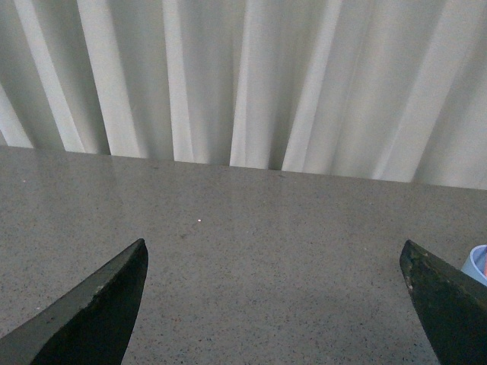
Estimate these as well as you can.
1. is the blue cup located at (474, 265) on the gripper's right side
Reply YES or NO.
YES
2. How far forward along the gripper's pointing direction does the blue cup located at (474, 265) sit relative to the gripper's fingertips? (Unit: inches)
About 6.4 in
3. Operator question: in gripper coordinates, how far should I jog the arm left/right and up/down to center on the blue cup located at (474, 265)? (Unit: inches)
Right: 9.5 in, down: 6.6 in
